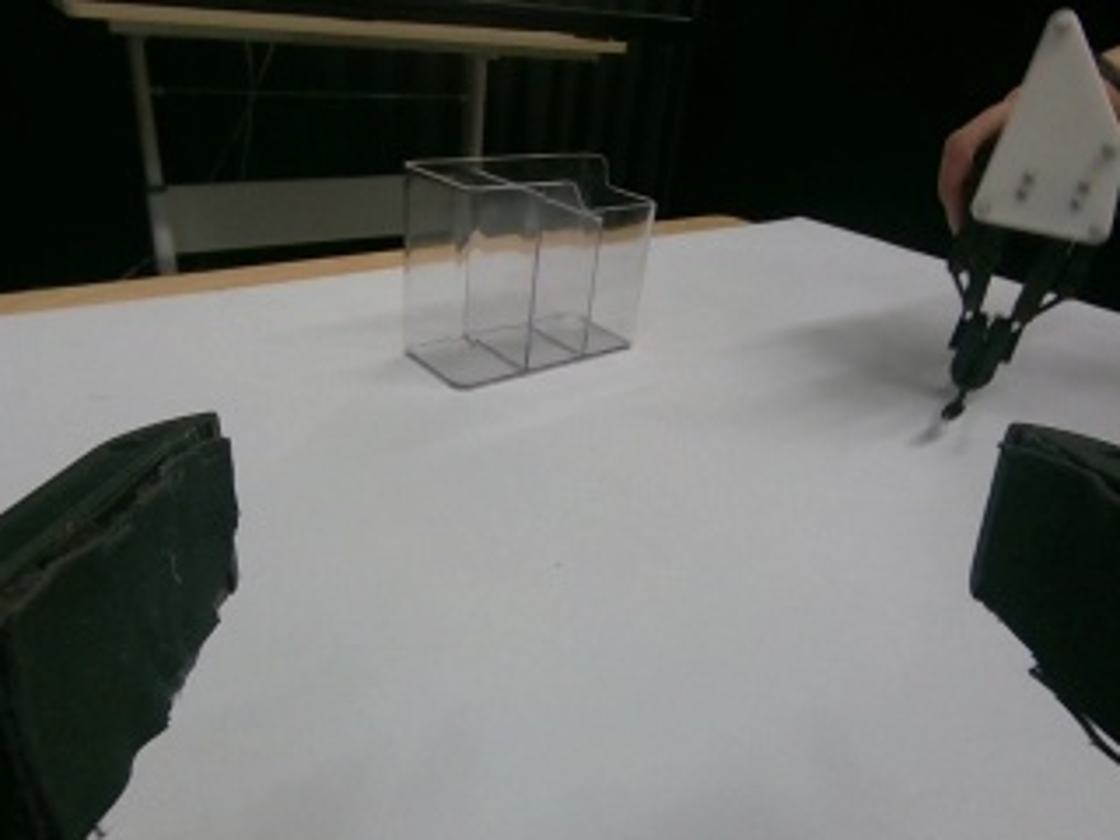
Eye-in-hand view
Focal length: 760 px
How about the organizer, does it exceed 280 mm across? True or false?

False

